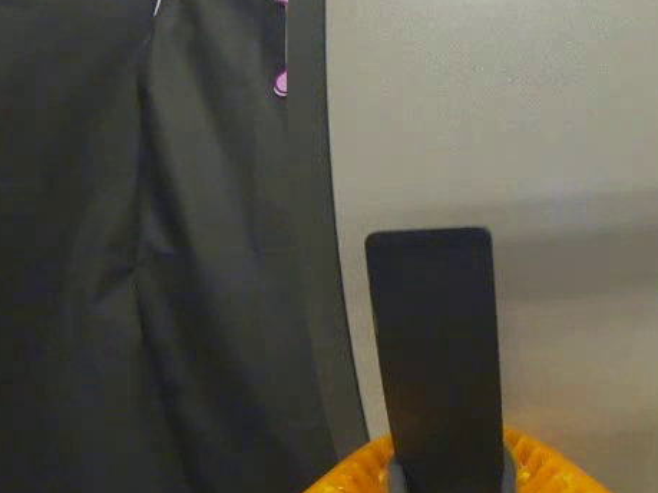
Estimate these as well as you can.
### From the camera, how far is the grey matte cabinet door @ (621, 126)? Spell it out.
eleven centimetres

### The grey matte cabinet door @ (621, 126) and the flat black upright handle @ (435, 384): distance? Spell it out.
ten centimetres

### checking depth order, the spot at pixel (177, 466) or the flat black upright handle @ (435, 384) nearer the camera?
the flat black upright handle @ (435, 384)

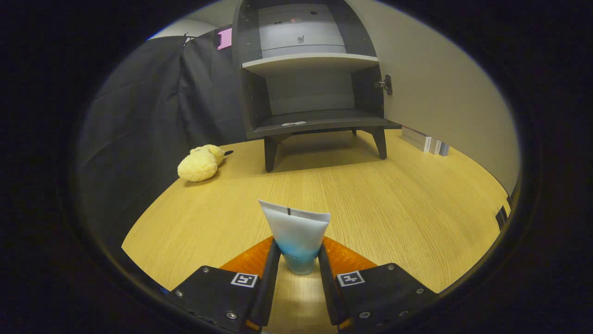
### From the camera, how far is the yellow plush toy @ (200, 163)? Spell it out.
thirty-five centimetres

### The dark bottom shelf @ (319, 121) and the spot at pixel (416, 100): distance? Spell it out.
twenty-one centimetres

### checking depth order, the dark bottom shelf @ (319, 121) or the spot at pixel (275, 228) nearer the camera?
the spot at pixel (275, 228)

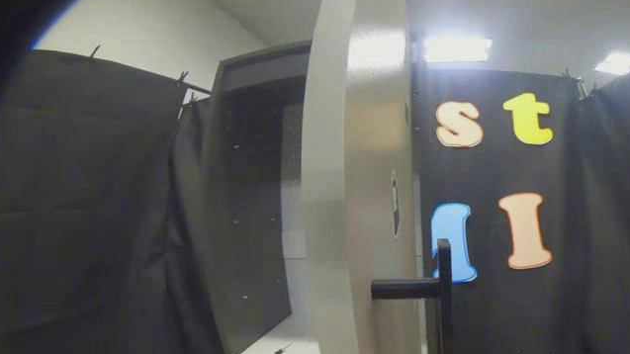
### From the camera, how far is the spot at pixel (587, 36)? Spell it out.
one hundred eighty-eight centimetres

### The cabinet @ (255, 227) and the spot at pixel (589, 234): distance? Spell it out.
one hundred seven centimetres

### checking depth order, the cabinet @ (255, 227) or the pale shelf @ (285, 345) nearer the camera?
the pale shelf

